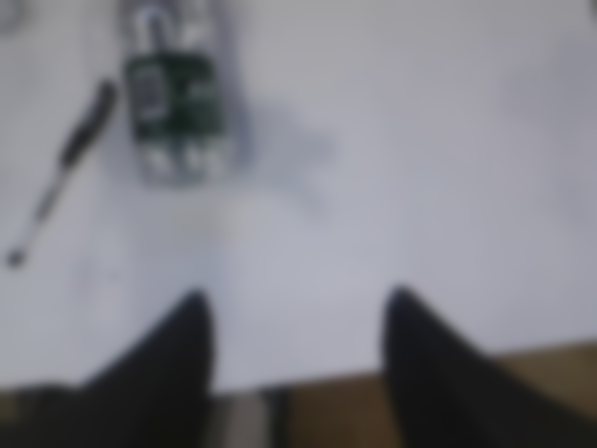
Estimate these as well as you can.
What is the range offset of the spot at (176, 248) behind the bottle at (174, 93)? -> about 0.059 m
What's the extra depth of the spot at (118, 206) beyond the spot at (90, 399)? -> about 0.275 m
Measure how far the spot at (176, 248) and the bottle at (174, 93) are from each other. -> about 0.119 m
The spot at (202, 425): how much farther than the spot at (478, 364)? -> about 0.026 m
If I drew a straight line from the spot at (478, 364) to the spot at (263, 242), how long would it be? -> about 0.274 m
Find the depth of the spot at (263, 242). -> about 0.349 m
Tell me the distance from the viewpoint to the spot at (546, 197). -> about 0.353 m
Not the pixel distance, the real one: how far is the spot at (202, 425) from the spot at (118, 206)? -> about 0.269 m
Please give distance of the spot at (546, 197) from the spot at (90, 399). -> about 0.360 m
